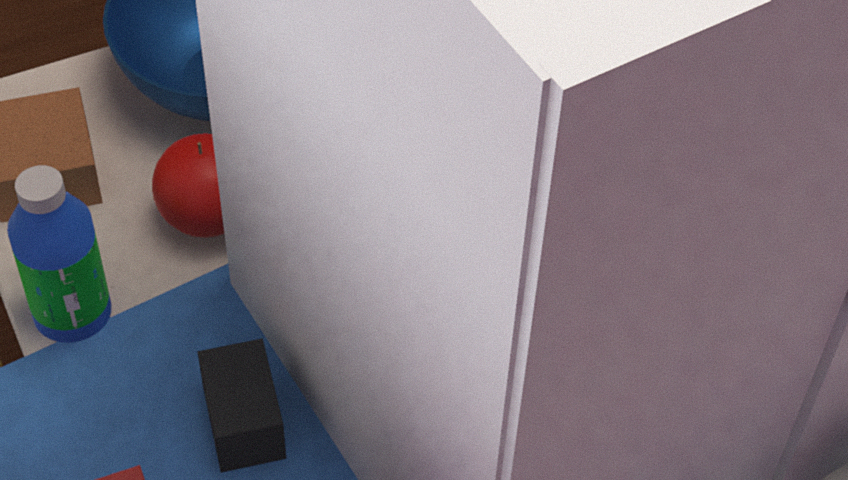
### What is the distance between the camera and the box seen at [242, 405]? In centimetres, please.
It's roughly 98.6 centimeters from the lens.

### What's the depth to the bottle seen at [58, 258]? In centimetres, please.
About 99.6 centimeters.

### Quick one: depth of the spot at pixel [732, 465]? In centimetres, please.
I'd estimate 91.3 centimeters.

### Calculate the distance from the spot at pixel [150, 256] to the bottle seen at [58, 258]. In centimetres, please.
Looks like 12.8 centimeters.

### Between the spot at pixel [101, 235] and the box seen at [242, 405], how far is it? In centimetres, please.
About 21.7 centimeters.

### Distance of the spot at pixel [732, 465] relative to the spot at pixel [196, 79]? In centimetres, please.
They're about 54.9 centimeters apart.

